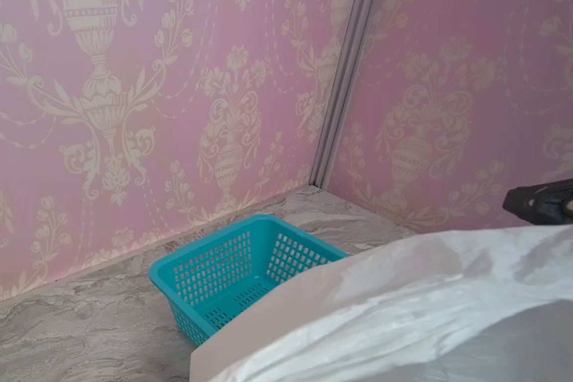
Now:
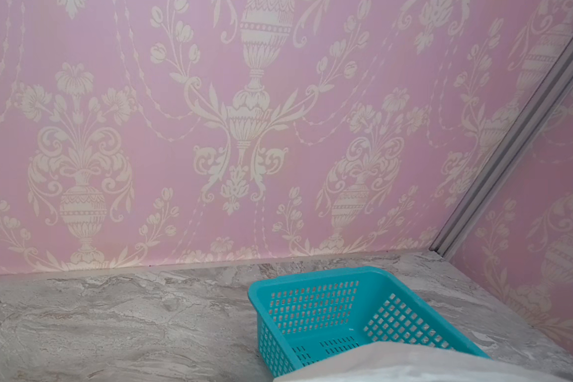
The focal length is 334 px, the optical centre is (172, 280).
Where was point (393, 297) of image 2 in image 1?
[281, 236]
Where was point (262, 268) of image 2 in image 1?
[168, 247]
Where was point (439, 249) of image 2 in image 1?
[316, 182]
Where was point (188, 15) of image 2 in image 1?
[4, 13]
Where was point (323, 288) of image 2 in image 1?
[220, 248]
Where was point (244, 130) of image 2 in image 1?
[105, 118]
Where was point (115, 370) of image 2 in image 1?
out of view
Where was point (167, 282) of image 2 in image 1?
[76, 291]
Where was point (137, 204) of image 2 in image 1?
[18, 222]
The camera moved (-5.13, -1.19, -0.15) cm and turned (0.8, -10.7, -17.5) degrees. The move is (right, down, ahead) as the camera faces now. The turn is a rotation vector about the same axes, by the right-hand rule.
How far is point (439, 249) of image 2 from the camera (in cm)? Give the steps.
In image 1: (316, 182)
Lens distortion: small, but non-square pixels can throw off triangulation
Depth by eye ~ 84.9 cm
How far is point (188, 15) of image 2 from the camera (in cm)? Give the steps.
In image 1: (4, 13)
Lens distortion: small, but non-square pixels can throw off triangulation
Depth by eye ~ 46.0 cm
